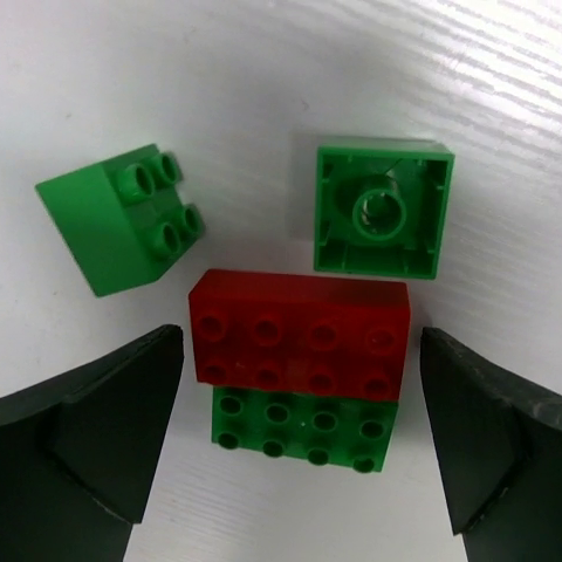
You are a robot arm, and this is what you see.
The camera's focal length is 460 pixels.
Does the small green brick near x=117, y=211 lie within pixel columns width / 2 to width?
no
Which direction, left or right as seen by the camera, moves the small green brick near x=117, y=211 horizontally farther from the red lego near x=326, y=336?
left
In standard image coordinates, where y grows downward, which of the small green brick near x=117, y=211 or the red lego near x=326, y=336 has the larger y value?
the red lego
